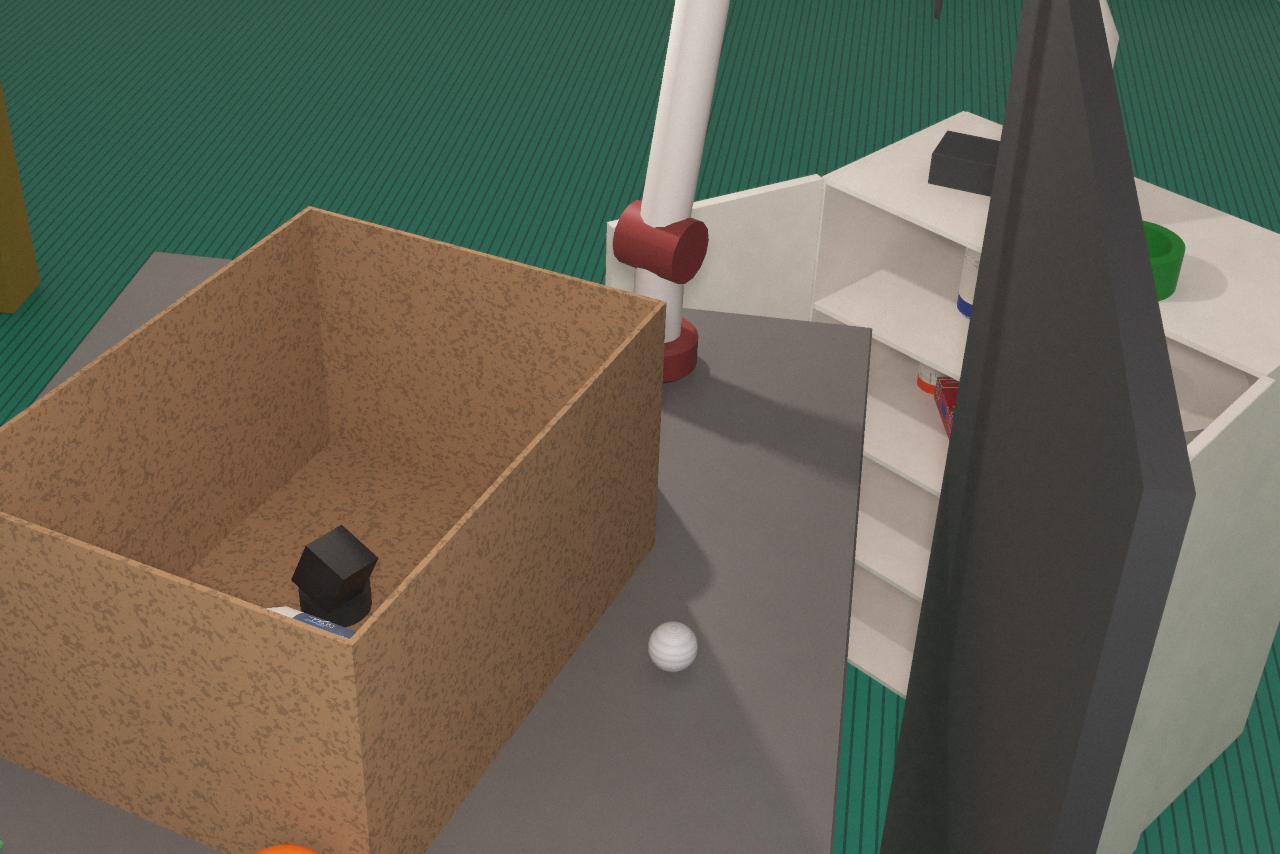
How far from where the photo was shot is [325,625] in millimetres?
1149

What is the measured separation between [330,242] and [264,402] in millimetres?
133

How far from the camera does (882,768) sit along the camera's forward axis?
2.21 meters

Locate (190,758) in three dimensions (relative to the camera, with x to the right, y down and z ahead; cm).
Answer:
(-27.0, 19.9, 101.1)

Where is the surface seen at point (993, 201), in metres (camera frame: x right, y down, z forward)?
(0.309, -0.197, 1.474)

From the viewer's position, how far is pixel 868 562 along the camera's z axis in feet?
7.47

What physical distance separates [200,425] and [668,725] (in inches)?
15.87

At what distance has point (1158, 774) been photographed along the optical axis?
2.08m

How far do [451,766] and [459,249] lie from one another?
0.39m

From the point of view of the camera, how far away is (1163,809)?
7.114 ft

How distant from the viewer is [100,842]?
41.50 inches

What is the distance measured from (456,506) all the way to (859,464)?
33.8cm

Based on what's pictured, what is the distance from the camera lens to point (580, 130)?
12.383 feet

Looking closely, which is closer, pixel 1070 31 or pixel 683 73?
pixel 1070 31

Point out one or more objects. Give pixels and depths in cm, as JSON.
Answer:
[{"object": "ball", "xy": [672, 646], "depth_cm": 117.4}]

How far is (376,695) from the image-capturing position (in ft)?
3.05

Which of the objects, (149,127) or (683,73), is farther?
(149,127)

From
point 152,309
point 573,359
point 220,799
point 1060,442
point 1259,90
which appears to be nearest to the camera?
point 1060,442
